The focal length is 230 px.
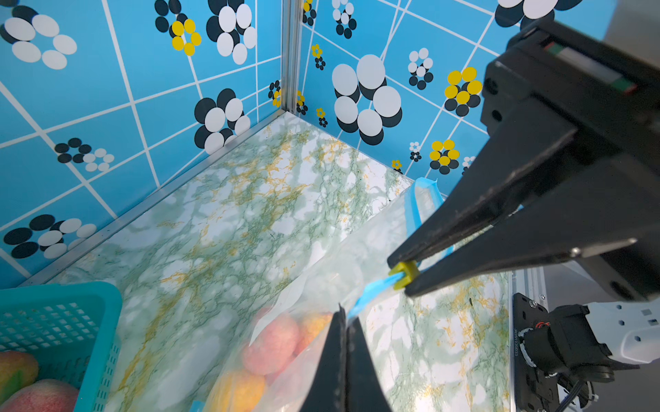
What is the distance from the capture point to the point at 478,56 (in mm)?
471

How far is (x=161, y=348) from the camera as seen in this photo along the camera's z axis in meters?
0.320

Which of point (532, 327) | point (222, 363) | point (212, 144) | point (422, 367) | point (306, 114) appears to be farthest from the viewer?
point (306, 114)

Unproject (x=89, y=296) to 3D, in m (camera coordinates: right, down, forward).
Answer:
(-0.286, 0.110, 0.262)

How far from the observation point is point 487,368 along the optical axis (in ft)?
1.324

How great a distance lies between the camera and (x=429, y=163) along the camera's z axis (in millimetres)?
662

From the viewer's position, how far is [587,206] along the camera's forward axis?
0.227ft

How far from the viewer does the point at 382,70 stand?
57.3 cm

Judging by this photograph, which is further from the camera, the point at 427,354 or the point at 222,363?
the point at 427,354

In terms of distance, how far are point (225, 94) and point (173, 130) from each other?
140 mm

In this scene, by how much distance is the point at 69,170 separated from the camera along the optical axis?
34.0 centimetres

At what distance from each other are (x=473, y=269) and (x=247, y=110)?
658mm

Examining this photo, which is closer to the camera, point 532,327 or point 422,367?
point 422,367

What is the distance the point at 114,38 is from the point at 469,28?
1.930 ft

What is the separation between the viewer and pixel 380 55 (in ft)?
1.816

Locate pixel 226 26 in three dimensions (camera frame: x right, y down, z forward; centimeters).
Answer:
(-22.7, -31.1, 45.6)

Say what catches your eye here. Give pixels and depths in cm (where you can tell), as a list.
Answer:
- clear zip-top bag (322,285)
- yellow slider (408,272): 10.0 cm

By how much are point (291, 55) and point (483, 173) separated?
0.677 metres
